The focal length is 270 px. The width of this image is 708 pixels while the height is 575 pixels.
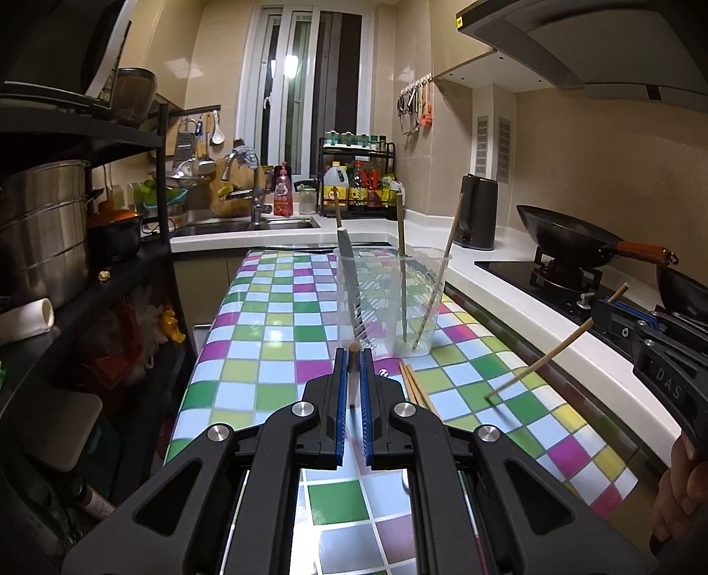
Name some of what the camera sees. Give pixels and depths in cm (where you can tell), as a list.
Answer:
- clear plastic cup [390,301]
- chopstick [353,376]
- checkered table [275,319]: 46.6 cm

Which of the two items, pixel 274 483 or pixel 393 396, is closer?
pixel 274 483

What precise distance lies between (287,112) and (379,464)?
1677mm

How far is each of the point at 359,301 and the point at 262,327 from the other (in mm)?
190

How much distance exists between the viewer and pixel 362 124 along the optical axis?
140.4cm

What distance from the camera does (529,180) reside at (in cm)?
91.4

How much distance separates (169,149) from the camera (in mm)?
1079

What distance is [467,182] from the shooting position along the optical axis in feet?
2.51

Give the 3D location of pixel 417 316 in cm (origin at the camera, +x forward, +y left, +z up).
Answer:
(37.2, -8.8, -4.0)

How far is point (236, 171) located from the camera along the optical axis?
3.489ft

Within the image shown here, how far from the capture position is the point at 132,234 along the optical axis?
0.59 m

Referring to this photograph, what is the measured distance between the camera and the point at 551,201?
2.709 feet

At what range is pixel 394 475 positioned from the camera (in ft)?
0.69

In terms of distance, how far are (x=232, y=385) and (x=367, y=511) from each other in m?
0.22

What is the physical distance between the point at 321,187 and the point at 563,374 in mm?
1287

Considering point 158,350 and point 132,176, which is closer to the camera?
point 158,350

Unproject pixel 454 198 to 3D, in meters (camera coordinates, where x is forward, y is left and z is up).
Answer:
(1.126, -0.451, 0.401)

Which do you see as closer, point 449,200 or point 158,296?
point 158,296
